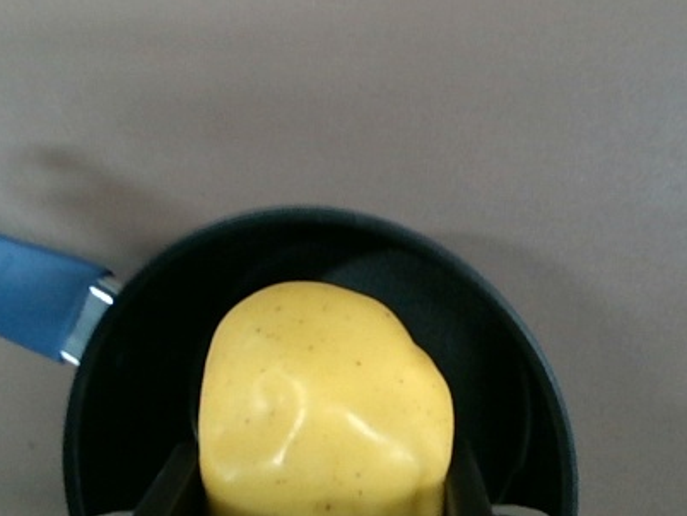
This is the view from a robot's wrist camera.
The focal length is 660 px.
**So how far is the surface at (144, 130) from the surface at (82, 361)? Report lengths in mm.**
about 126 mm

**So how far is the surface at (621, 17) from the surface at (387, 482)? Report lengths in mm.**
about 220 mm

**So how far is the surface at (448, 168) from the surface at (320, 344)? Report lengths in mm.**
about 161 mm

